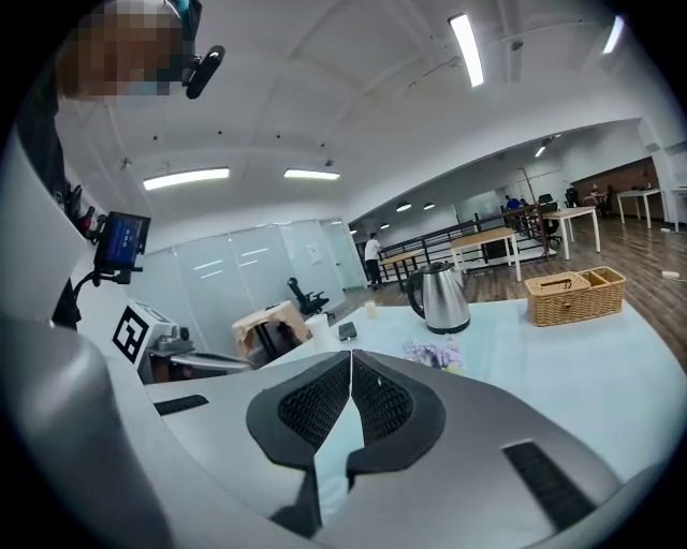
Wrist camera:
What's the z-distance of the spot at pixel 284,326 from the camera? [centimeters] That's 261.9 centimeters.
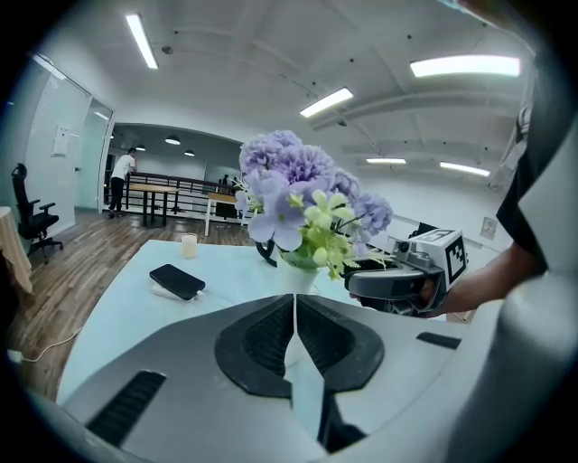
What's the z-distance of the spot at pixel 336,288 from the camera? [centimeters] That's 47.1 centimeters.
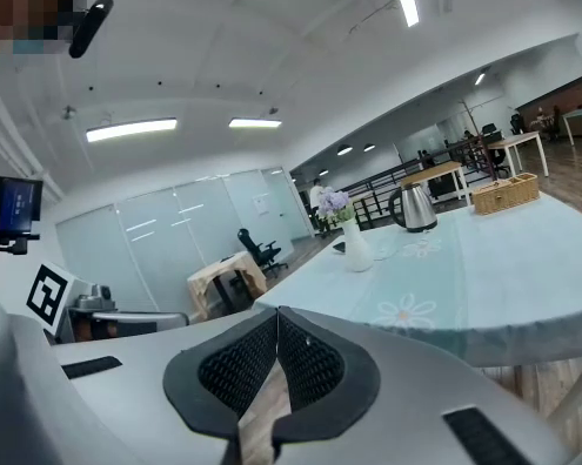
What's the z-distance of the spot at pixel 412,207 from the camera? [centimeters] That's 73.3 centimeters.
